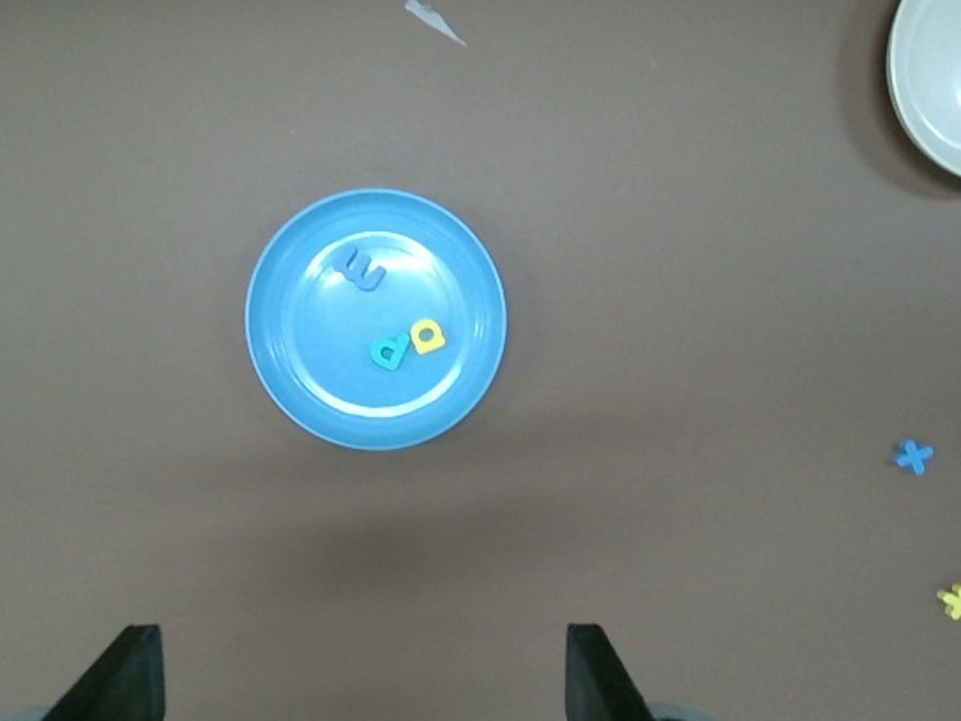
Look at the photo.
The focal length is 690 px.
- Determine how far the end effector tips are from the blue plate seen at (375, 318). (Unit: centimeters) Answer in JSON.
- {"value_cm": 39}
